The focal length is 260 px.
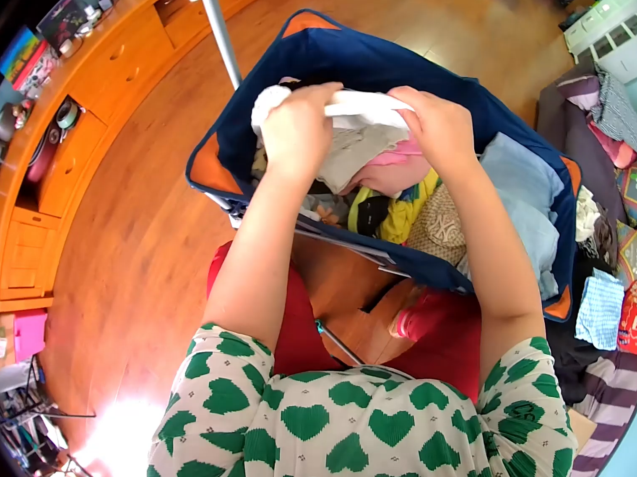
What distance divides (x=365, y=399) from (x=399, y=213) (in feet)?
1.566

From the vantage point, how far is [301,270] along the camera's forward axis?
0.884 meters

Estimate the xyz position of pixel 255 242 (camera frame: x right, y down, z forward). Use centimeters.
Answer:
(-7.2, 0.4, 29.5)

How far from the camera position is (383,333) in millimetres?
894

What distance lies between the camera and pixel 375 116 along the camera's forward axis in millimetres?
336

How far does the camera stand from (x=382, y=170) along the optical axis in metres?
0.527

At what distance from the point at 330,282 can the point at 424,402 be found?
0.670m

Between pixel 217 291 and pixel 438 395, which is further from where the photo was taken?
pixel 217 291

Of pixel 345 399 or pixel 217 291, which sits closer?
pixel 345 399

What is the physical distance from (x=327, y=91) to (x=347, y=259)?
0.698 m

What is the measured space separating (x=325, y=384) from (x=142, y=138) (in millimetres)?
1195

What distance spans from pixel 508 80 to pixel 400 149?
1.471 m

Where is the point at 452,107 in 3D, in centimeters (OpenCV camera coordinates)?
(15.6, -15.6, 24.9)

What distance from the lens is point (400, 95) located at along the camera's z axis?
0.271 metres

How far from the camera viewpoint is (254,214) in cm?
29.6

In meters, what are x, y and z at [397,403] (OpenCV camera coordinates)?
(0.082, 0.184, 0.234)

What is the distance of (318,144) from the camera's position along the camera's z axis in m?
0.294

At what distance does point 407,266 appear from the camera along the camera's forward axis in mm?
414

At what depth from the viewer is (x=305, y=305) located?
45.0 centimetres

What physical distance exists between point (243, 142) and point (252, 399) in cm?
40.1
